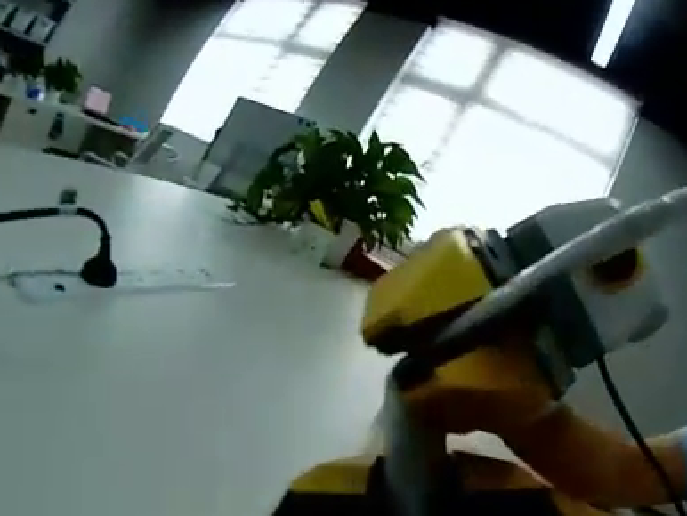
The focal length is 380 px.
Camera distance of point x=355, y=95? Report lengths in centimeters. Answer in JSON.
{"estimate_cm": 274.6}
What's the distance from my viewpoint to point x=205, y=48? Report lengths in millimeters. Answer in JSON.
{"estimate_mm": 3503}
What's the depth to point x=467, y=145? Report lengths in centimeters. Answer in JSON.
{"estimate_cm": 246.1}
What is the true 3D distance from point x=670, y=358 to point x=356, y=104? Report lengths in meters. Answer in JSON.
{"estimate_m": 2.914}
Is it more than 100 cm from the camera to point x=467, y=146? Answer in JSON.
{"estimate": true}
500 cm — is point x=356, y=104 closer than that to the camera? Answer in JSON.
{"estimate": true}
